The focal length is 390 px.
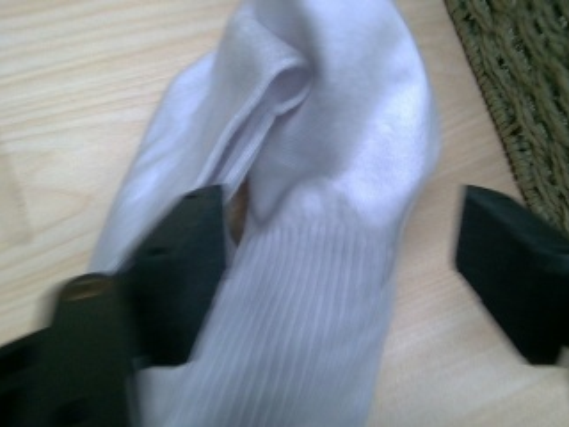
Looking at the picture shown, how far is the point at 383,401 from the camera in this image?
150 mm

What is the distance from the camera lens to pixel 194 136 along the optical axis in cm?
14.9

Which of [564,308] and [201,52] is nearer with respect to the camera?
[564,308]

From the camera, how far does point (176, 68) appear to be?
16.5 centimetres

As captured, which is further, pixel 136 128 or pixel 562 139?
pixel 136 128

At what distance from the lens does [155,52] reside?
0.544 feet

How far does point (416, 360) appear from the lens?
0.153 meters

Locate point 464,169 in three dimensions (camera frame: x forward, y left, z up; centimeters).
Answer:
(16.5, -8.0, 1.9)

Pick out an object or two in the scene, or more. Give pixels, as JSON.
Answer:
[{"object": "sock", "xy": [333, 178]}]

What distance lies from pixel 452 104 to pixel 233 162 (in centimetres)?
10.3

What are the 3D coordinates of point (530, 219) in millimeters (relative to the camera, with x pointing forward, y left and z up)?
(77, -52, -1)

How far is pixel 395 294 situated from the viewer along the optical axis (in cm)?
15.6

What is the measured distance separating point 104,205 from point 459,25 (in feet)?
0.560

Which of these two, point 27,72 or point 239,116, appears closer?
point 239,116

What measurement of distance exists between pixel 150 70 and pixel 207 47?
0.084 feet

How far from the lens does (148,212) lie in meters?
0.143

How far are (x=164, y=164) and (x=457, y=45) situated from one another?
0.141 m

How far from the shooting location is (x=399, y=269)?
0.158 metres
